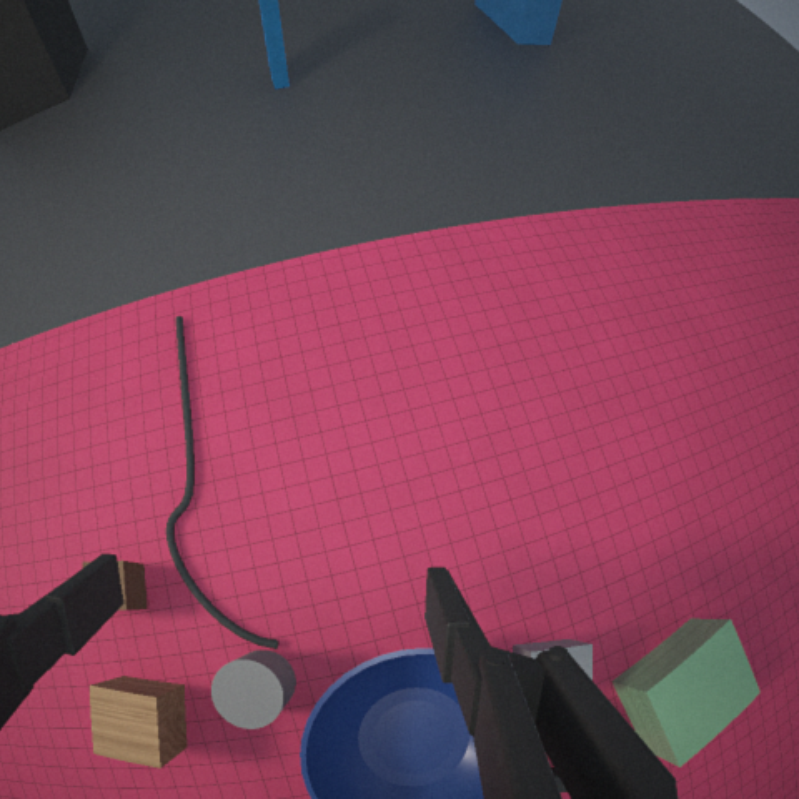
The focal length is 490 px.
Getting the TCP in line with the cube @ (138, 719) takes 85 mm to the left and 106 mm down.
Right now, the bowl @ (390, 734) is 154 mm from the gripper tips.
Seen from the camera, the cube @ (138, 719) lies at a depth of 199 mm.
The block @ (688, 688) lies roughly 239 mm from the fingertips.
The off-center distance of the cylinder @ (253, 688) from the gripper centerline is 21 mm to the left.
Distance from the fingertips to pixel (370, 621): 129 mm.
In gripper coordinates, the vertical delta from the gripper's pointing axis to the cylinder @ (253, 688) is 81 mm down.
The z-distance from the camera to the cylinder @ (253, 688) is 208 mm.
